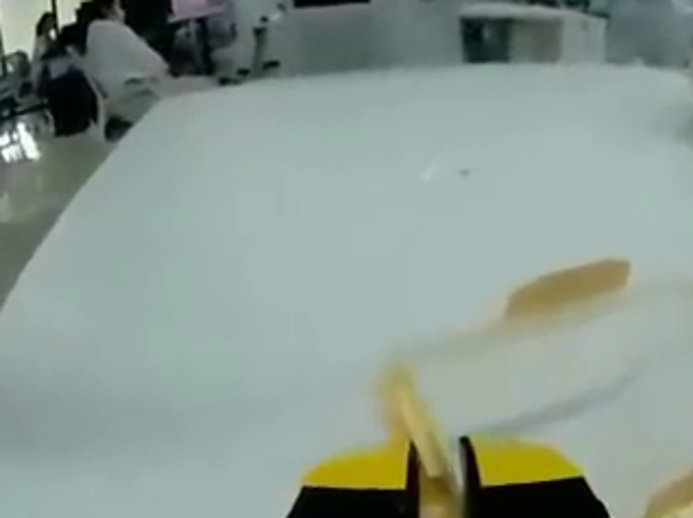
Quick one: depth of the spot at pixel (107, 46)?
about 1910 mm

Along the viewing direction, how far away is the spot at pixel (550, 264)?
about 346 mm

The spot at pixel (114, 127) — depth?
about 2112 mm

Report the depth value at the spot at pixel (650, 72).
about 983 mm

